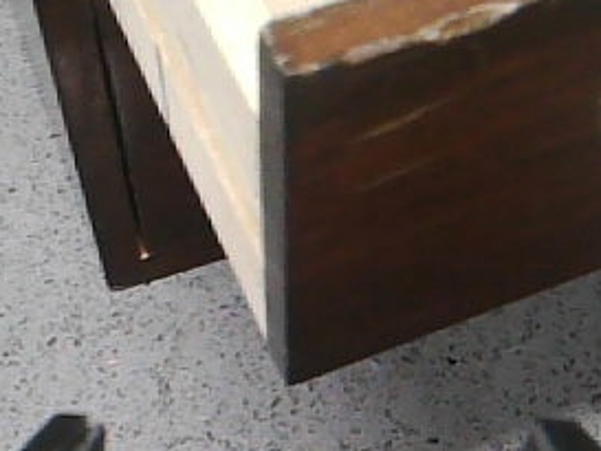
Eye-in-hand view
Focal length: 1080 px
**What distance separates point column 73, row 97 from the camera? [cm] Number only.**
26.9

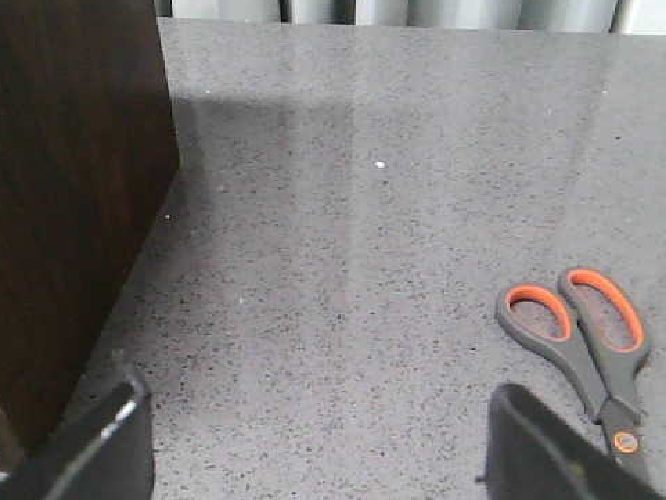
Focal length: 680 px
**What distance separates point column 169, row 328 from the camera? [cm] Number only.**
38.1

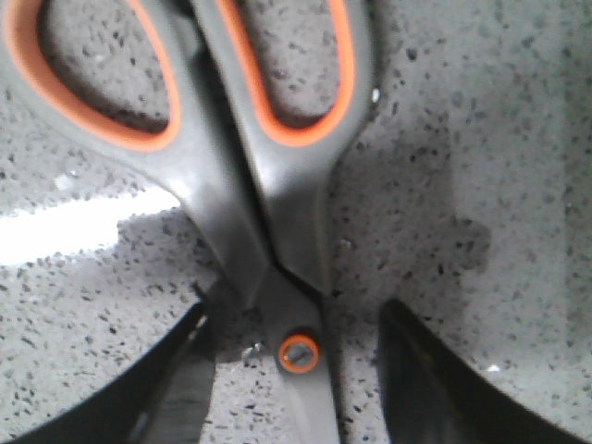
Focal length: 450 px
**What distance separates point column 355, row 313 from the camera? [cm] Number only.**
12.5

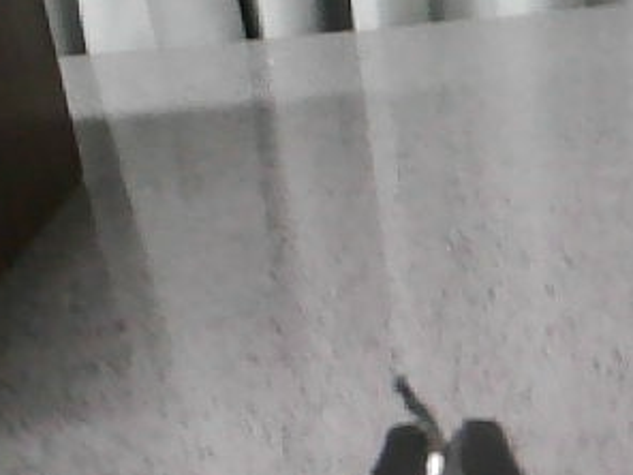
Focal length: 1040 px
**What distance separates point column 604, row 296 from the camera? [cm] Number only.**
34.2

